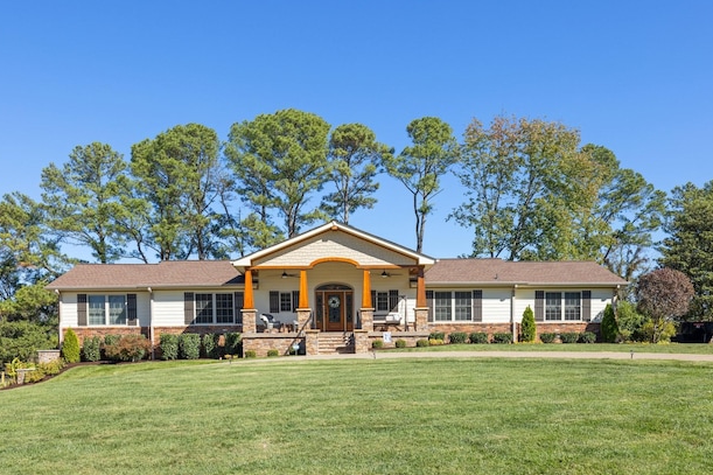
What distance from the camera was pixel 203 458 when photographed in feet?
23.4

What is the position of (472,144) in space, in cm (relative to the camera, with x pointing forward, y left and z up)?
(3858, -741, 599)

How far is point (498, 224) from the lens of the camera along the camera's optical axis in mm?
37776

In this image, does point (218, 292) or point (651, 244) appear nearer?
point (218, 292)

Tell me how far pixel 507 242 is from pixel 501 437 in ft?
104

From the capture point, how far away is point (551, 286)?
87.9 ft

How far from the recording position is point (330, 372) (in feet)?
48.7

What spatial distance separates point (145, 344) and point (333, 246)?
27.2 ft

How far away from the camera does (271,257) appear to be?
946 inches

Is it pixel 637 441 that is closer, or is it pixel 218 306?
pixel 637 441

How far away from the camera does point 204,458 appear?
7132 mm

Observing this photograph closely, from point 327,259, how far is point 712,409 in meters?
16.7

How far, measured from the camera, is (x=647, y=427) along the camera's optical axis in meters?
7.68

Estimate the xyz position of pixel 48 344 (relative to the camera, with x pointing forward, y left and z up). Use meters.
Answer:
(27.31, 14.00, -4.88)

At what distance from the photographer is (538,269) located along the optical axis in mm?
28486

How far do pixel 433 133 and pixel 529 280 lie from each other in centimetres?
1453

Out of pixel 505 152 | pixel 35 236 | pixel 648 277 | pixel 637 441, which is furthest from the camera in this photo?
pixel 505 152

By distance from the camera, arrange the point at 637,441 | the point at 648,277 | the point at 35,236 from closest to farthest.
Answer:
the point at 637,441 < the point at 648,277 < the point at 35,236

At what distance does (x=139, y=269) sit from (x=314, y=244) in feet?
30.8

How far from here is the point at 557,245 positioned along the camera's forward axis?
1411 inches

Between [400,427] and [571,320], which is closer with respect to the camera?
[400,427]

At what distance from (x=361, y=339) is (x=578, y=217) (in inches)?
794

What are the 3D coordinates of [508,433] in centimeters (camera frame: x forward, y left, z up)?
(759, -192, -248)
